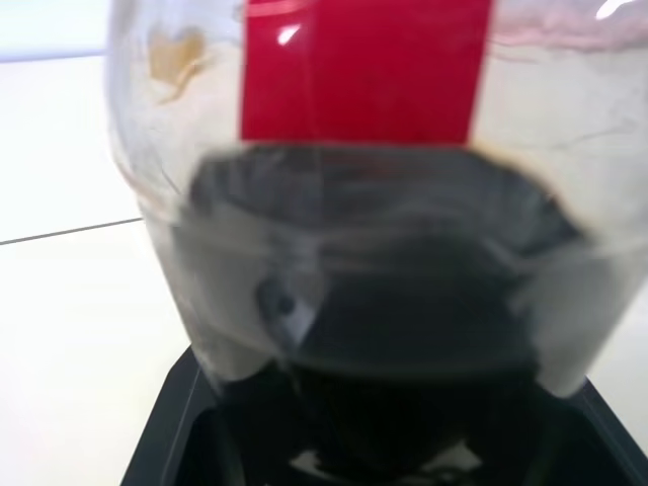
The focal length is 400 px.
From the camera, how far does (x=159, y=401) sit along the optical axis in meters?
0.07

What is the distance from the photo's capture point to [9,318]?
0.537 ft

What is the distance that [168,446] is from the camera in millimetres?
60

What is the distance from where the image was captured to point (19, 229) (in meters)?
0.21

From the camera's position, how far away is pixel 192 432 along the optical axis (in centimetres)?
6.2

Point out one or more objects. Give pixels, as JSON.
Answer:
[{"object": "dark drink", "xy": [366, 305]}, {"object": "red label", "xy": [366, 71]}]

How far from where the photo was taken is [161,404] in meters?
0.07

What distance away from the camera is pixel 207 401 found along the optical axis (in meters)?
0.07
